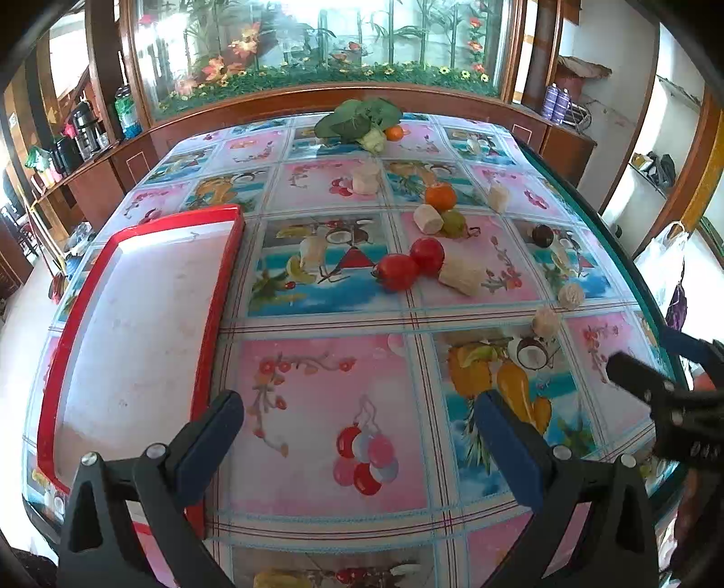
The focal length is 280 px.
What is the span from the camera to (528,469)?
0.060 m

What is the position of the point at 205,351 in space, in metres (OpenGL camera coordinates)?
(-0.100, -0.026, -0.161)

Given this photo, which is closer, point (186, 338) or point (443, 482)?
point (443, 482)

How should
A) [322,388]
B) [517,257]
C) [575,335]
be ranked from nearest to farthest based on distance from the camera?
[322,388] → [575,335] → [517,257]

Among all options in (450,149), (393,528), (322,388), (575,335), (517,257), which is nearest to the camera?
(393,528)

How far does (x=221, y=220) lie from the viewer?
260mm

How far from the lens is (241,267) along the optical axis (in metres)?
0.242

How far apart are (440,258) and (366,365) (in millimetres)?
105

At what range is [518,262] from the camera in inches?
9.91

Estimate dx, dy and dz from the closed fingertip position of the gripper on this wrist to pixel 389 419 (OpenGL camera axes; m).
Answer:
(0.020, -0.034, -0.037)

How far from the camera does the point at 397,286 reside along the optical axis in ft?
0.702

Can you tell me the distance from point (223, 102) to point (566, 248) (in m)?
1.357

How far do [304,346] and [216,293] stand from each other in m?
0.077

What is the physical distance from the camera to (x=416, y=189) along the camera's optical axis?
1.051 feet

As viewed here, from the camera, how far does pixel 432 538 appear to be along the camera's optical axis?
11.9cm

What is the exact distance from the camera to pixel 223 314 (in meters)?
0.212

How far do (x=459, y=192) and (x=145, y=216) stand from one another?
44.8 centimetres

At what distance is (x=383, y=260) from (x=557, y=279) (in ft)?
0.639

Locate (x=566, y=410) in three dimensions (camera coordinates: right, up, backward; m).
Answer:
(0.163, -0.077, -0.162)

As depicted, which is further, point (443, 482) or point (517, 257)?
point (517, 257)

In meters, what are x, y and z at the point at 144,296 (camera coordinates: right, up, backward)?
(-0.215, 0.015, -0.219)

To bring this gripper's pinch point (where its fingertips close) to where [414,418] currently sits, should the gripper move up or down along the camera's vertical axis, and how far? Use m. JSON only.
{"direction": "down", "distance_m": 0.034}

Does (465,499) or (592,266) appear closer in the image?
(465,499)

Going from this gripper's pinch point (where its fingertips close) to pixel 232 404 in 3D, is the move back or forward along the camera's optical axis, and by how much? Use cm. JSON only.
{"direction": "back", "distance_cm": 3.4}

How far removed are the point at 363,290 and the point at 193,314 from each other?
147 mm

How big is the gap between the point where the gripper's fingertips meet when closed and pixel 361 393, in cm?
5.1

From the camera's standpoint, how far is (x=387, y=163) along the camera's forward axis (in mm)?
364
